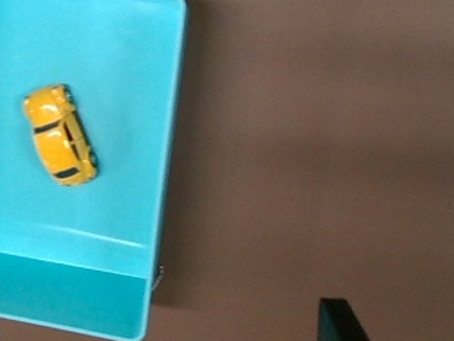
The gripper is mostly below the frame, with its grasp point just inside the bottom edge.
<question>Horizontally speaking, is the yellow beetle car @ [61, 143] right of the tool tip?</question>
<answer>No.</answer>
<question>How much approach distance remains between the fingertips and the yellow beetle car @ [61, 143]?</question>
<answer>37.9 cm.</answer>
